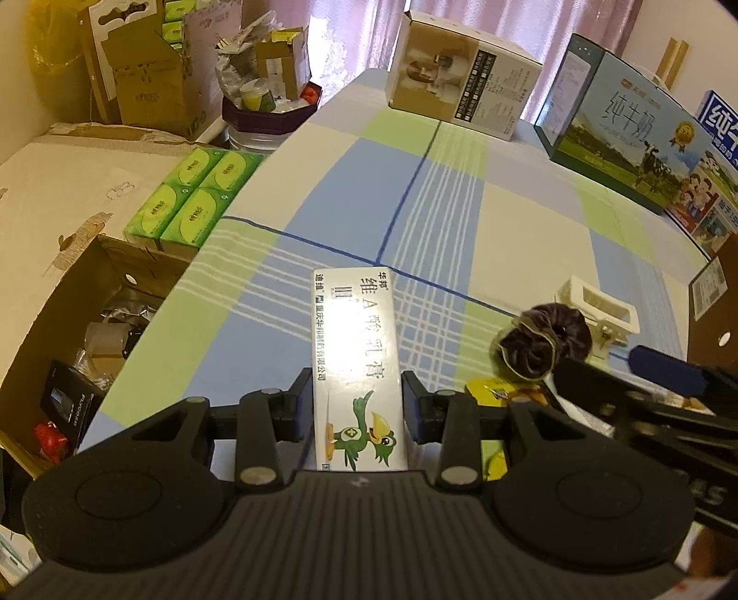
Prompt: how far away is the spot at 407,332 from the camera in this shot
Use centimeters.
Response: 22.0 cm

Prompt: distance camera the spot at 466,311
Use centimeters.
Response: 23.8 cm

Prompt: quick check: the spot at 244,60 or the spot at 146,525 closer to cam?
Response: The spot at 146,525

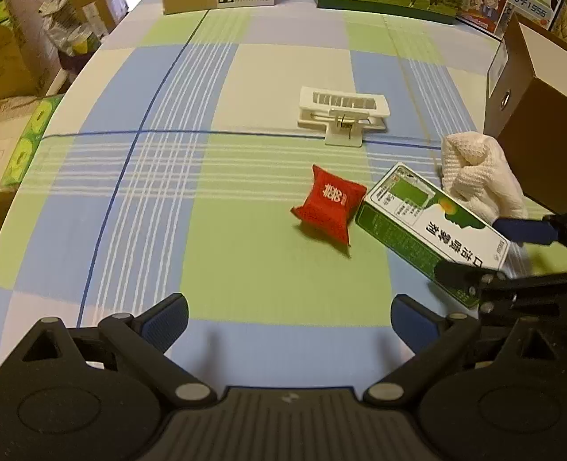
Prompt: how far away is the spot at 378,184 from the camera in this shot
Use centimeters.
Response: 23.1 cm

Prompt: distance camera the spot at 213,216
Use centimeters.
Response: 24.5 cm

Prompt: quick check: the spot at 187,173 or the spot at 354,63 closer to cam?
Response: The spot at 187,173

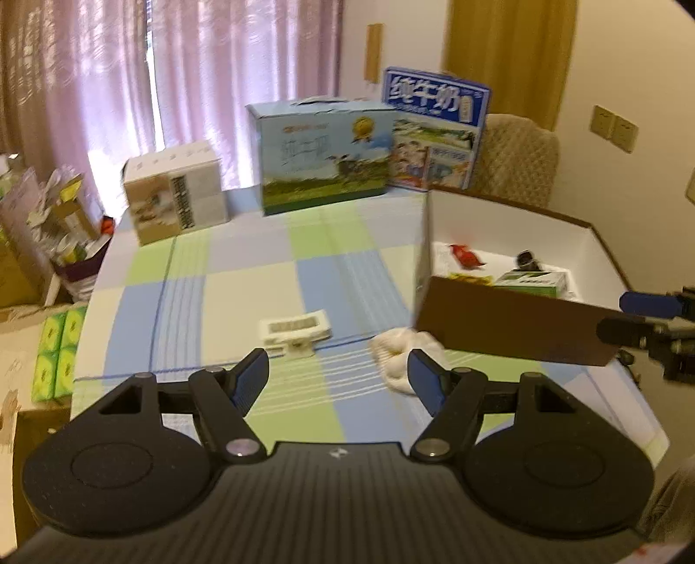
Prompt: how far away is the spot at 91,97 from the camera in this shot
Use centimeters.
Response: 94.7 cm

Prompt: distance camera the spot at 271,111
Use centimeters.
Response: 50.8 cm

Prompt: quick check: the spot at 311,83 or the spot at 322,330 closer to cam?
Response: The spot at 322,330

